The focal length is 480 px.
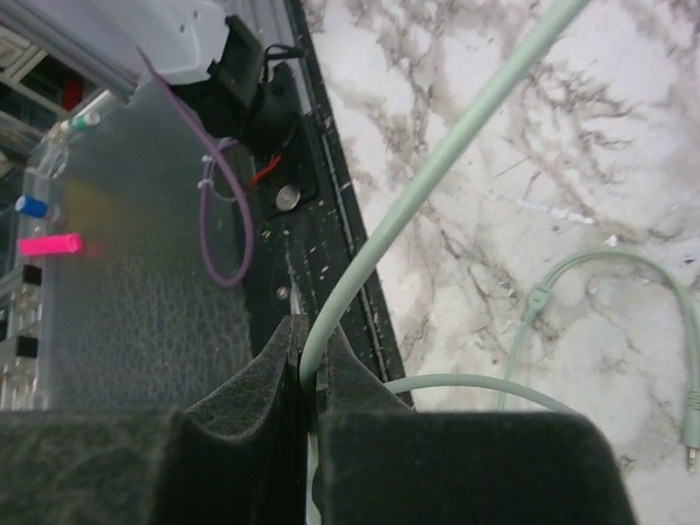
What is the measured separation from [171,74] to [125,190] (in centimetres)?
31.9

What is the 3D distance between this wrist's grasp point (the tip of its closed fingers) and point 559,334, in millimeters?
250

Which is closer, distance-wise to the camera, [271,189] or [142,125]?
[271,189]

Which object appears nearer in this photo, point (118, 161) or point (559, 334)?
point (559, 334)

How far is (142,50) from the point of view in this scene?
0.38 m

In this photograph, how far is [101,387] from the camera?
0.56m

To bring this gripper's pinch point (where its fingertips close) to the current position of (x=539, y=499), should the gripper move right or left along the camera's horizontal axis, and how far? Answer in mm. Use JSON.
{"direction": "right", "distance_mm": 23}

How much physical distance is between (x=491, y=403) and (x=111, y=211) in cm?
57.7

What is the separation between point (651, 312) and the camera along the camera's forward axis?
1.037ft

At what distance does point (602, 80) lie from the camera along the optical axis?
1.241ft

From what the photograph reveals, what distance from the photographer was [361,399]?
0.267 feet

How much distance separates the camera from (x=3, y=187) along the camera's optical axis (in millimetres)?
2270

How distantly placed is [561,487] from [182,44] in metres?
0.41

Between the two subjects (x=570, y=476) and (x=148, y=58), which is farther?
(x=148, y=58)

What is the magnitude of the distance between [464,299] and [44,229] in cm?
68.8

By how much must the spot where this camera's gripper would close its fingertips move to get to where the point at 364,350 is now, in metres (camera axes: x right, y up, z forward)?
(0.023, -0.056, 0.262)

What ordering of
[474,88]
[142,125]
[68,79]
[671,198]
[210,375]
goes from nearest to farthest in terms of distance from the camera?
[671,198], [474,88], [210,375], [142,125], [68,79]

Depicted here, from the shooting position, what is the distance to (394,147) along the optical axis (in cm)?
45.9

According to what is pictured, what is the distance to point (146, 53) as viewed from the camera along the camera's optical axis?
1.254 ft

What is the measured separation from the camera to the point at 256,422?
6.7cm

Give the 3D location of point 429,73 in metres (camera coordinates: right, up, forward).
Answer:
(0.077, 0.183, 0.464)

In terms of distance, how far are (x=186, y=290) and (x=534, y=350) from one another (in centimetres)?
37.6

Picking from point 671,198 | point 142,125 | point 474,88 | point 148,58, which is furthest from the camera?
point 142,125

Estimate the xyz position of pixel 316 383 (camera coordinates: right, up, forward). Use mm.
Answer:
(-7, -23, 92)

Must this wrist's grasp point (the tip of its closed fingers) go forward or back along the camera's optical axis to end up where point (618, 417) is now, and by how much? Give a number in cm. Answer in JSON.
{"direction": "forward", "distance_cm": 15.9}

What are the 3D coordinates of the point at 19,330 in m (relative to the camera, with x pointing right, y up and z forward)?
(-0.498, -0.103, 0.689)

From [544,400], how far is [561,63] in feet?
0.90
